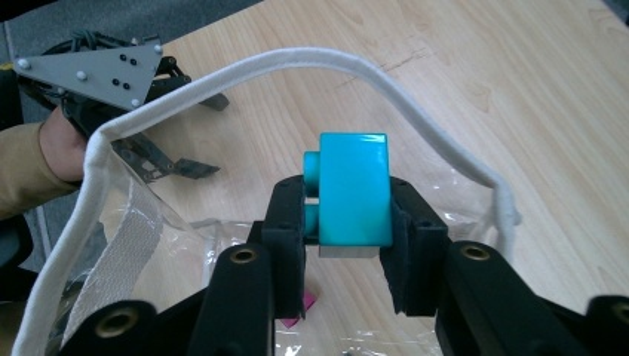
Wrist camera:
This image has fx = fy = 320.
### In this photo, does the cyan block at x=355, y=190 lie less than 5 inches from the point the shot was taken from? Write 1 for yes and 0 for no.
1

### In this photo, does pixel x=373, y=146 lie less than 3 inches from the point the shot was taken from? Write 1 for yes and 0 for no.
0

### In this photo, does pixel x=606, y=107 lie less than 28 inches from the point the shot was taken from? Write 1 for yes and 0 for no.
1

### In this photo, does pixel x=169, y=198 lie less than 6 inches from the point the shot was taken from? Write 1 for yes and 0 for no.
0

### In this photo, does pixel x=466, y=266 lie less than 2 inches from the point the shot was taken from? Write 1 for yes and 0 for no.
0

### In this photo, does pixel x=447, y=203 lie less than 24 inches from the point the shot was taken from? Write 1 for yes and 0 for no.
1

